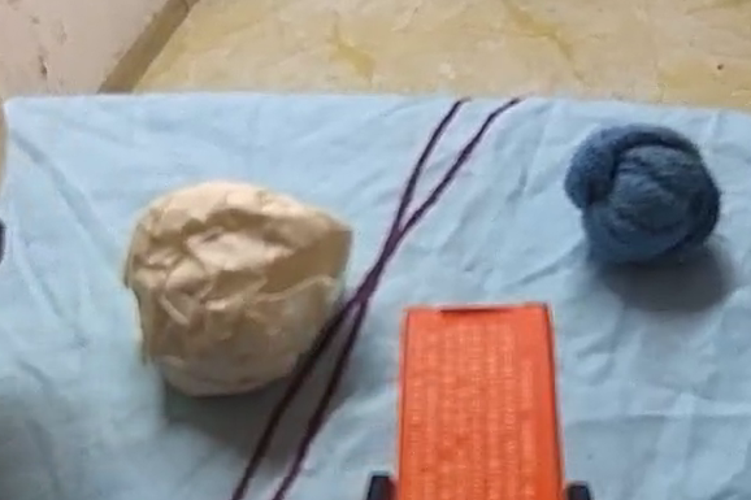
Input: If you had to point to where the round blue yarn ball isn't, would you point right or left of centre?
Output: Left.
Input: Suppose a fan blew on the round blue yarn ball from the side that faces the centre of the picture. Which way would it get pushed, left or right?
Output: Right.
